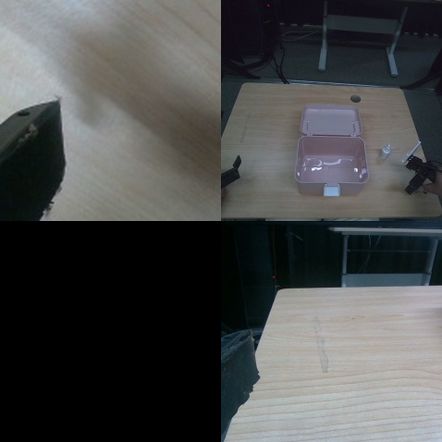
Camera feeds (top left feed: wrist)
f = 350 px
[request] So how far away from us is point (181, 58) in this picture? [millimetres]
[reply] about 105 mm
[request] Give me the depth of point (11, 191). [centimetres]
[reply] about 7.4 cm
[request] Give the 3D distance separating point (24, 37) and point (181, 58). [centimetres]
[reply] about 4.9 cm
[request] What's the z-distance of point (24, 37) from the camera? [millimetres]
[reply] about 112 mm
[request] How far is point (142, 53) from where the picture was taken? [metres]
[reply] about 0.107 m
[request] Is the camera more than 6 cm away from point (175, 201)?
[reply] yep
